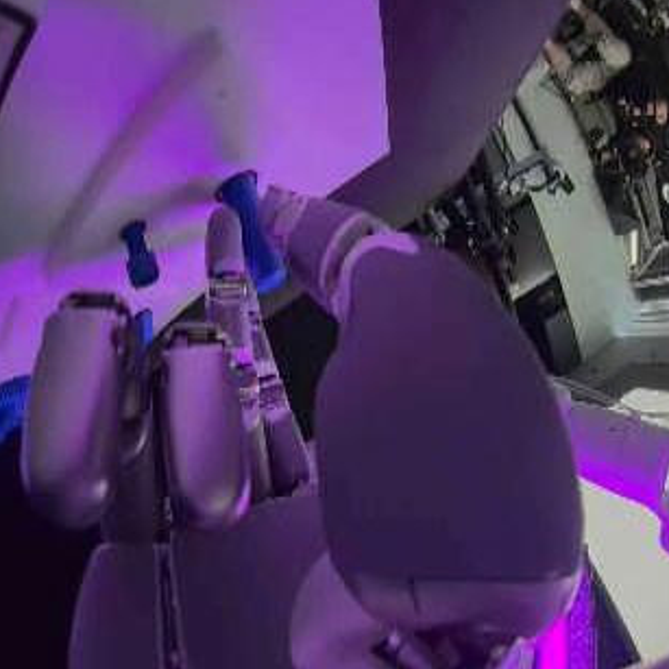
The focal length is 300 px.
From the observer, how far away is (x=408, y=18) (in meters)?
0.094

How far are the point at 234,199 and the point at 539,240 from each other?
5.310 ft

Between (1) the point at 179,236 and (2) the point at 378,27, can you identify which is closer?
(2) the point at 378,27

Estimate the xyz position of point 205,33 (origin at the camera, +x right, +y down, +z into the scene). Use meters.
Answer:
(-0.035, -0.067, 0.059)

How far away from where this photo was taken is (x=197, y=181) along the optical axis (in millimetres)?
109

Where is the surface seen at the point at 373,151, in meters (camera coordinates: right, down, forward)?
(0.029, -0.106, 0.195)

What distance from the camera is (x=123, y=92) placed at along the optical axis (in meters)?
0.057

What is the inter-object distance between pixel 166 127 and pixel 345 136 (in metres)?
0.107

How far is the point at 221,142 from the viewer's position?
0.329 feet

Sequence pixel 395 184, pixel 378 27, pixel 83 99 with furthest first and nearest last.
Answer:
pixel 395 184, pixel 378 27, pixel 83 99

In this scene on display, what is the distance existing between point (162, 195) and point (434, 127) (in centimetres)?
21.8

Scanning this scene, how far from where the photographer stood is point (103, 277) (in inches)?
4.66

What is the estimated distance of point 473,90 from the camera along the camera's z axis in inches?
7.28

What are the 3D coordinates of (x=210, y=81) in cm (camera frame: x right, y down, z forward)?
(-3.9, -6.4, 7.4)

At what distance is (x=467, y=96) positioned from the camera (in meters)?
0.190

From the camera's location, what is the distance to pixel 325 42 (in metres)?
0.086

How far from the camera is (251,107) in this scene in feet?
0.314

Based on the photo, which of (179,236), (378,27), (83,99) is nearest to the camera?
(83,99)

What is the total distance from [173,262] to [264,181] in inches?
2.72

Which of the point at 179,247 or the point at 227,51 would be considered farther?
the point at 179,247

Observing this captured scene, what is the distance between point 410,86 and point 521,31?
0.094 metres

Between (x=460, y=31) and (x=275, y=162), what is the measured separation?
0.116 m

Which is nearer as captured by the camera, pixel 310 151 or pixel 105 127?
pixel 105 127
